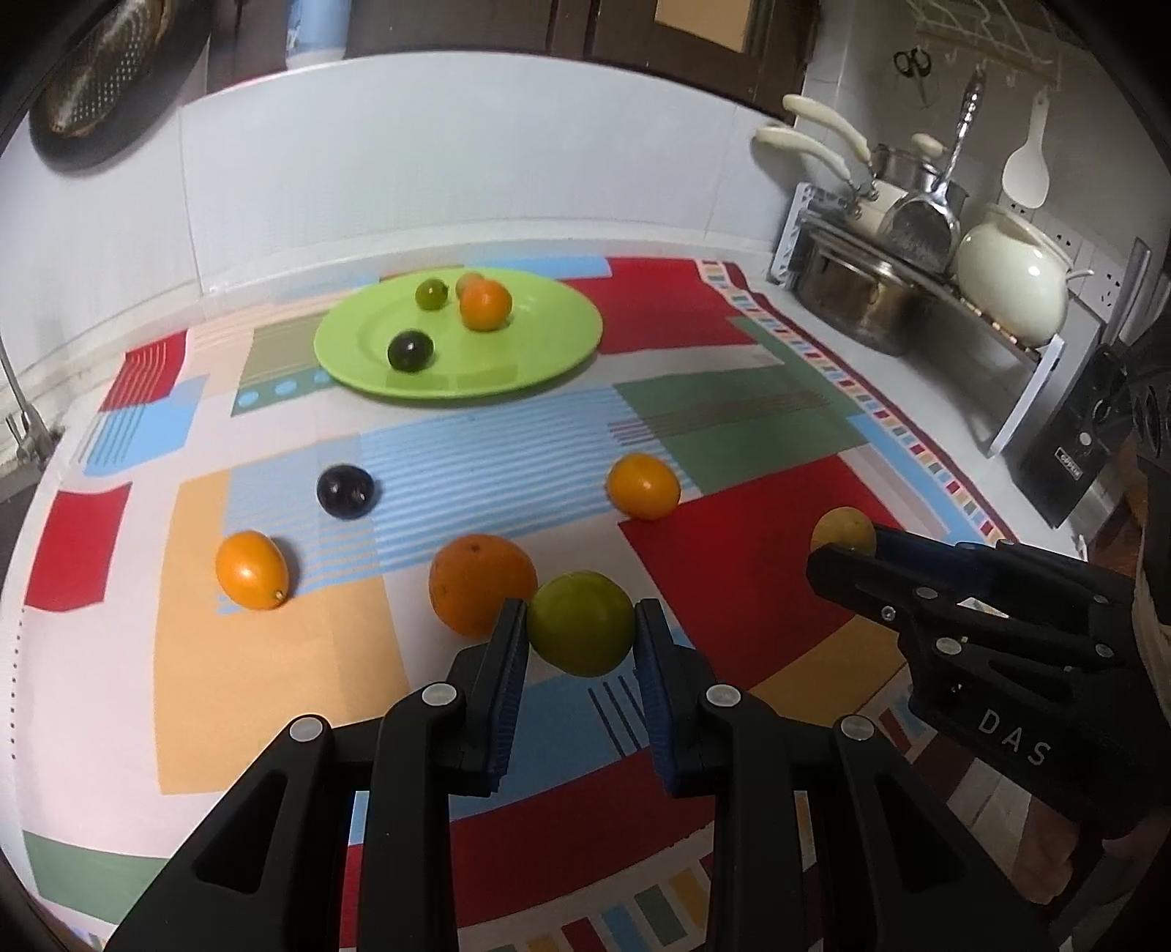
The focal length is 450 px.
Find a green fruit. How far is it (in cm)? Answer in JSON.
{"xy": [579, 616], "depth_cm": 10.5}
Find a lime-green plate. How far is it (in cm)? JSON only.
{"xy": [550, 332], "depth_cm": 32.7}
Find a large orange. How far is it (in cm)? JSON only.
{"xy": [477, 573], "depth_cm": 15.1}
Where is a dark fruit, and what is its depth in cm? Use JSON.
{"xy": [343, 487], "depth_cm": 18.4}
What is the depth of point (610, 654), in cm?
10.7
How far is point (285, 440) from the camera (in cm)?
22.8
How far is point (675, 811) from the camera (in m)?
0.129
